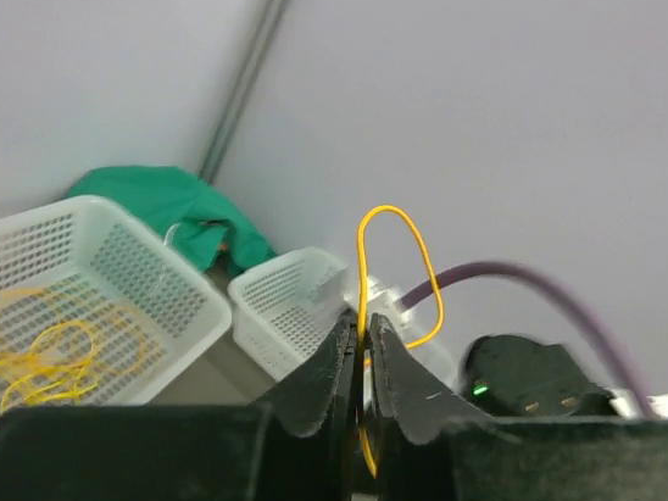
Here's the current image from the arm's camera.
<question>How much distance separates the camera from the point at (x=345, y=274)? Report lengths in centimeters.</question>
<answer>88.1 centimeters.</answer>
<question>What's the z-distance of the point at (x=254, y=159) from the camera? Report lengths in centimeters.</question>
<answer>92.5 centimeters.</answer>
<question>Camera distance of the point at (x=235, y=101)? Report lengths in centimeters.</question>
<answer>89.3 centimeters.</answer>
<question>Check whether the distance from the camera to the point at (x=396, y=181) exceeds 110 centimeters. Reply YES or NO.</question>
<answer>NO.</answer>
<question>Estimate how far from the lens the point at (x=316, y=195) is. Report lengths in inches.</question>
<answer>34.7 inches.</answer>
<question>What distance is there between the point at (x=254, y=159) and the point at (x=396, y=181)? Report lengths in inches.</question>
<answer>11.5 inches.</answer>
